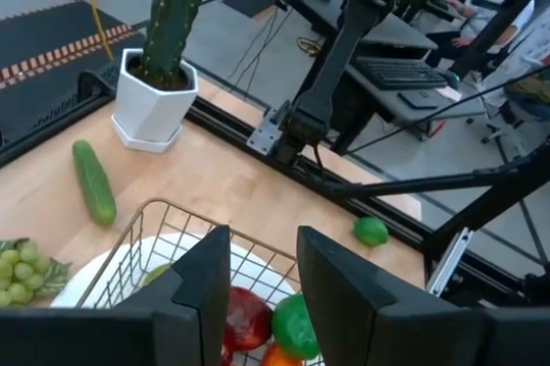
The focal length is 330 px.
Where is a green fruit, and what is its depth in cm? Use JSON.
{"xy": [370, 230], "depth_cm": 63.0}
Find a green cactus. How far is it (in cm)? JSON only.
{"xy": [158, 72], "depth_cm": 54.0}
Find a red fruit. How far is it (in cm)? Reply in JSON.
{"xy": [248, 310], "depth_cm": 39.3}
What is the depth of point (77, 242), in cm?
45.4
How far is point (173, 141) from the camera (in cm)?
63.4
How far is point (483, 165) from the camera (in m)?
3.192
